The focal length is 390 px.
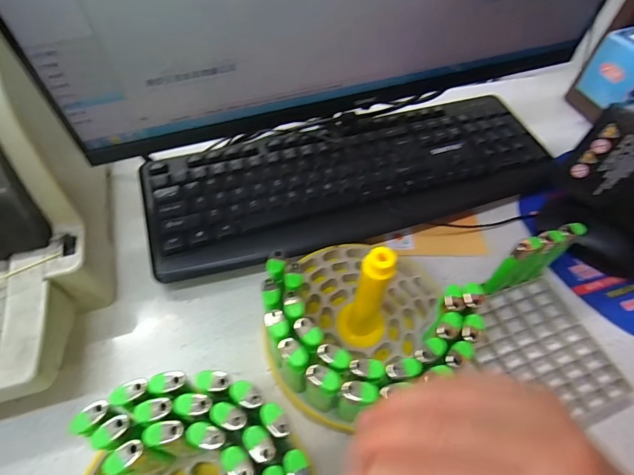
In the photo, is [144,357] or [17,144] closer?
[17,144]

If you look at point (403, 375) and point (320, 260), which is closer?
point (403, 375)

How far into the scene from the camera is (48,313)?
0.272 m

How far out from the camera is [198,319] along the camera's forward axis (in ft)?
1.088

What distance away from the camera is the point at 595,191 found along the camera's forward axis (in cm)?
37.9

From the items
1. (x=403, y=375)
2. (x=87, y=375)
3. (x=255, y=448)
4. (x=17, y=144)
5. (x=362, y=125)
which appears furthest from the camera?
(x=362, y=125)

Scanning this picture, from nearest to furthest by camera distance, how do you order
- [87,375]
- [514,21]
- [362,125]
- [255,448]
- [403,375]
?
[255,448]
[403,375]
[87,375]
[514,21]
[362,125]

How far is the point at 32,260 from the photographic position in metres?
0.291

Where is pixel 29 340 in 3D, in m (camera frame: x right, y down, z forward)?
(-0.190, 0.068, 0.255)

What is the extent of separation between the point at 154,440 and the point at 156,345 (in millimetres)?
125

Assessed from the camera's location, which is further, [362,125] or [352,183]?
[362,125]

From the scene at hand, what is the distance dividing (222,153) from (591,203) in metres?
0.380

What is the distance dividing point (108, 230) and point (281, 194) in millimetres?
165

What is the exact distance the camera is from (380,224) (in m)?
0.385

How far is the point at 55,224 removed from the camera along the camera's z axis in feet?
0.987

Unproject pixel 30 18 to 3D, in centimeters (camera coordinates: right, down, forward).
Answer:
(-16.6, -12.7, 22.4)

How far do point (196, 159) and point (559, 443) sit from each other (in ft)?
1.203

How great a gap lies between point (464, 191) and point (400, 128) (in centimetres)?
10.2

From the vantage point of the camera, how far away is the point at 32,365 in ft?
0.814

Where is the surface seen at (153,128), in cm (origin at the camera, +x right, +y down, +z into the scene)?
(-12.9, -8.6, 30.4)

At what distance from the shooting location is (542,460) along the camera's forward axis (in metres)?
0.122

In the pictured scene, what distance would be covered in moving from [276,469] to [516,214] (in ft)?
1.209

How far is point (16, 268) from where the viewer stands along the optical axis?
0.287 m
